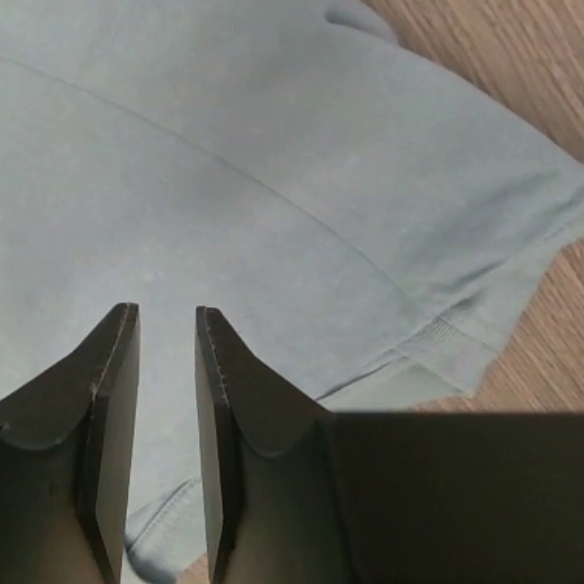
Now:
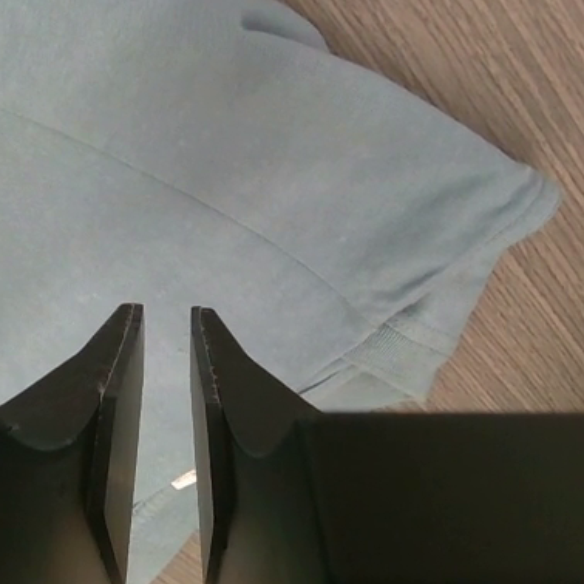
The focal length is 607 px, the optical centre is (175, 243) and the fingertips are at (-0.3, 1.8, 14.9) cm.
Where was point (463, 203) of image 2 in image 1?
[525, 199]
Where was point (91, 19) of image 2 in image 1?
[181, 7]
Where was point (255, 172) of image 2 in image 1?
[324, 161]
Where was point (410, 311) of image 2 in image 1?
[465, 304]
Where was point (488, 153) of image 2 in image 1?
[552, 151]
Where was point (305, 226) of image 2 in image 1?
[367, 216]
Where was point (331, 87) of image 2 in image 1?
[403, 81]
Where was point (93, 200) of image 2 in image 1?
[167, 182]
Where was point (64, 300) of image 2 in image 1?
[130, 278]
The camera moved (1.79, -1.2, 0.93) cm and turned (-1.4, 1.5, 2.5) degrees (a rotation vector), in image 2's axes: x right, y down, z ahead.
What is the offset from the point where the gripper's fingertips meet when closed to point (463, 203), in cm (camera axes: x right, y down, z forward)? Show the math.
Match in image 1: (525, 199)
Lens distortion: small
Without the rotation = (525, 199) rotated by (1.4, -1.5, -2.5) degrees = (502, 170)
Shift in x = 502 − 463 = 39 px
Pixels from centre = 502 − 175 = 327 px
Depth = (focal length × move right − pixels from centre × move ahead) / shift = (607 × 1.79 − 327 × 0.93) / 39 = (1086.53 − 304.11) / 39 = 782.42 / 39 = 20.1 cm
Right of the camera = (x − centre x) × depth / focal length = (463 − 175) × 20.1 / 607 = 9.5 cm
Down from the camera = (y − centre y) × depth / focal length = (203 − 243) × 20.1 / 607 = -1.3 cm
From the fingertips = (right, down, depth) − fingertips = (9.5, -1.3, 20.1) − (-0.3, 1.8, 14.9) = (9.8, -3.1, 5.2) cm
Between the fingers? no
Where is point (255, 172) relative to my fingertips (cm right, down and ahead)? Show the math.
Match in image 1: (324, 161)
Lens distortion: small
Without the rotation = (324, 161) rotated by (1.4, -1.5, -2.5) degrees = (304, 140)
Shift in x = 304 − 255 = 49 px
Pixels from centre = 304 − 175 = 129 px
Depth = (focal length × move right − pixels from centre × move ahead) / shift = (607 × 1.79 − 129 × 0.93) / 49 = (1086.53 − 119.97) / 49 = 966.56 / 49 = 19.7 cm
Right of the camera = (x − centre x) × depth / focal length = (255 − 175) × 19.7 / 607 = 2.6 cm
Down from the camera = (y − centre y) × depth / focal length = (172 − 243) × 19.7 / 607 = -2.3 cm
From the fingertips = (right, down, depth) − fingertips = (2.6, -2.3, 19.7) − (-0.3, 1.8, 14.9) = (2.9, -4.1, 4.8) cm
Between the fingers? no
